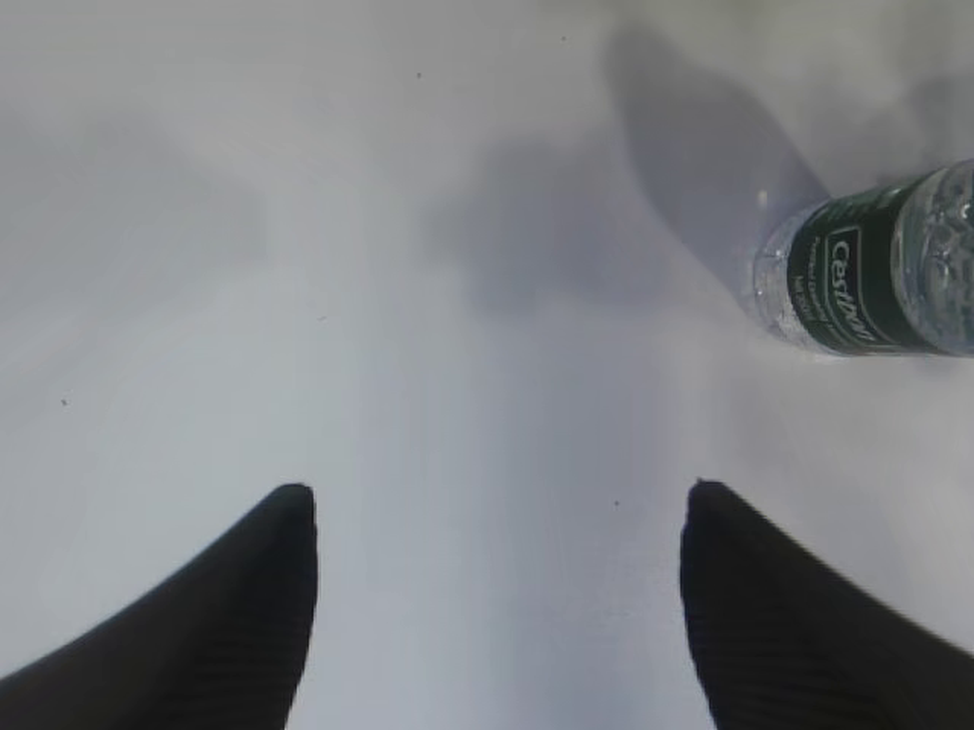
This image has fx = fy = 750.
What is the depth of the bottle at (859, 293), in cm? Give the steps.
True size ≈ 5.4 cm
Opposite edges: (859, 195), (859, 353)
Apparent size = 353 - 195 = 158 px
Depth = focal length * true size / apparent size = 750 * 5.4 / 158 = 25.6 cm
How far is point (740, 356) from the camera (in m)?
0.301
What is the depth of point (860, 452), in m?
0.311
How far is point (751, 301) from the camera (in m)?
0.303
